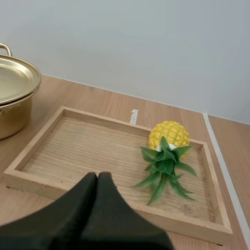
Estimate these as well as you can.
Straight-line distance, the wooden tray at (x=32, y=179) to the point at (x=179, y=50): 14.1 in.
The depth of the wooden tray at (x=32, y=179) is 8.8 in.
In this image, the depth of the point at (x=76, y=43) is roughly 17.1 in.
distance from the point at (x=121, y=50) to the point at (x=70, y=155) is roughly 10.2 in
